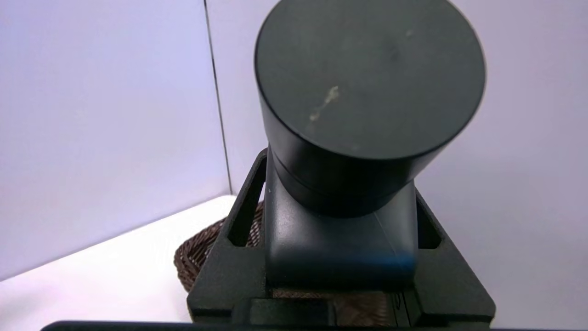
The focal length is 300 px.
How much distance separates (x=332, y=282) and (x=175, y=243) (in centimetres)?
51.9

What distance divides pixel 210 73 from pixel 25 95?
0.284 metres

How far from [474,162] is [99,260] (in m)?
0.557

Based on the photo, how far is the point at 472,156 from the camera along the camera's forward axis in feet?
0.902

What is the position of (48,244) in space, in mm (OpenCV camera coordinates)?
(-401, 120, 476)

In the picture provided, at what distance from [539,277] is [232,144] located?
527 mm

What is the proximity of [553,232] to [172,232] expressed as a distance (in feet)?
1.819

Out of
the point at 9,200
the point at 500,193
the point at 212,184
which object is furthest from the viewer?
the point at 212,184

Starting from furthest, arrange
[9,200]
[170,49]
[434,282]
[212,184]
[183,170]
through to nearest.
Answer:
[212,184] > [183,170] > [170,49] > [9,200] > [434,282]

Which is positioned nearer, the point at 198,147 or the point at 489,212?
the point at 489,212

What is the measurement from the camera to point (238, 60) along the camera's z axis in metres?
0.538

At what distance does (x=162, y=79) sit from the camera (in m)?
0.525

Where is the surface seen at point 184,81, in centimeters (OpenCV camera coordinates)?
(-20.8, -16.4, 55.2)

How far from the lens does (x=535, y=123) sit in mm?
237

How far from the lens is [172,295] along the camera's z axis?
427mm

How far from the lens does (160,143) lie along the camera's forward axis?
555 millimetres

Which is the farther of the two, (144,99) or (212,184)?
(212,184)

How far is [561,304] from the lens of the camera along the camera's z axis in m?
0.257

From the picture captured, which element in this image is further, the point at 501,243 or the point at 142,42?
the point at 142,42

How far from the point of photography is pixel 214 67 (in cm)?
58.7

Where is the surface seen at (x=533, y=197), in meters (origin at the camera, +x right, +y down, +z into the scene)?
(0.200, 0.024, 0.251)

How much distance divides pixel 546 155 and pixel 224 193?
1.913 ft

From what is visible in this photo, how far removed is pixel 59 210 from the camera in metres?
0.474
